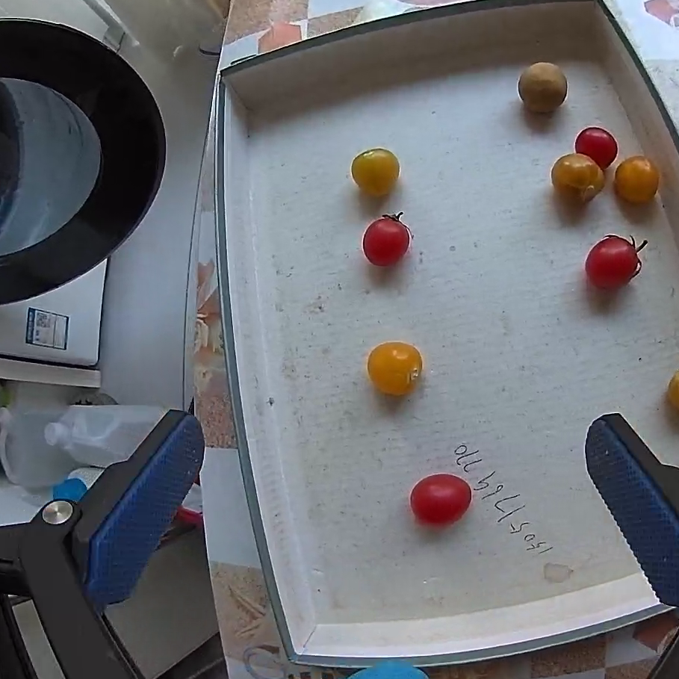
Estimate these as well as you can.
Operator: If you read the image row by row starting at the top edge, which of the yellow cherry tomato at <394, 363> or the small red cherry tomato at <385, 241> comes up first?
Robot: the small red cherry tomato
Operator: In a top-to-bottom list of what's in the photo, would the yellow cherry tomato at <394, 363> be placed ahead of the small red cherry tomato at <385, 241>?
Robot: no
